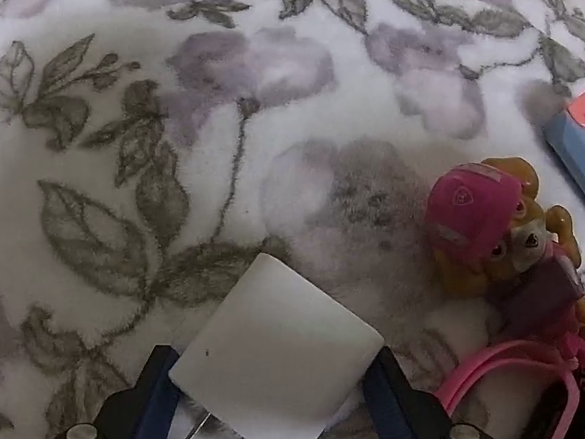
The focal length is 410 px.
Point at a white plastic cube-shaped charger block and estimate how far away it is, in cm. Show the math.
Location: (279, 357)
Endpoints: (228, 425), (325, 293)
Span in pixels = √((325 - 228)² + (425 - 293)²) = 164 px
True span ≈ 4.4 cm
Distance = focal length × true span / span in pixels = 410 × 4.4 / 164 = 11.0 cm
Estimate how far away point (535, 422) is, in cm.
11.6
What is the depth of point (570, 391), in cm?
10.8
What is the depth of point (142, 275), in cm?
13.1
